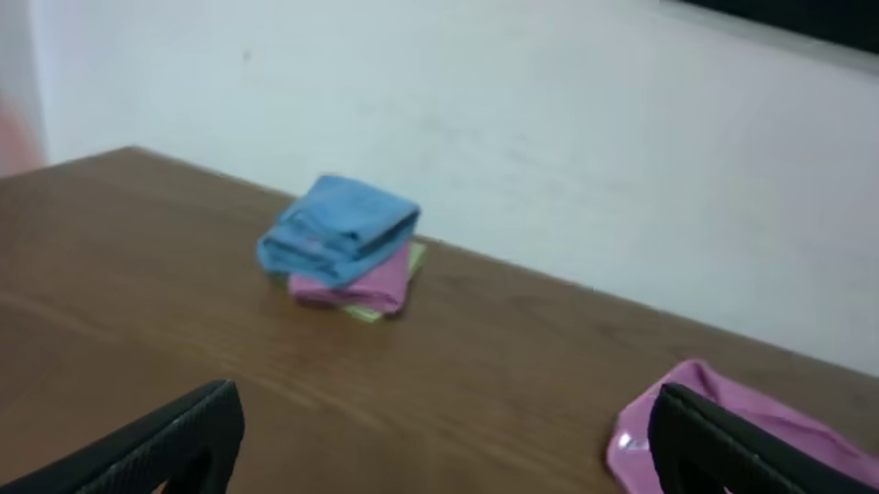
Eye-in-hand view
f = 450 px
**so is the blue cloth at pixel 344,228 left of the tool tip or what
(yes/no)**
yes

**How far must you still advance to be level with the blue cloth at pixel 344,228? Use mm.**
323 millimeters

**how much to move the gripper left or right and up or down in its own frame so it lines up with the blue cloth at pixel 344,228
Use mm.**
95 millimeters to the left, then 100 millimeters down

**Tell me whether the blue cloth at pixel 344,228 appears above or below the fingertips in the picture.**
above

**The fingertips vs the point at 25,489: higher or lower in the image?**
higher

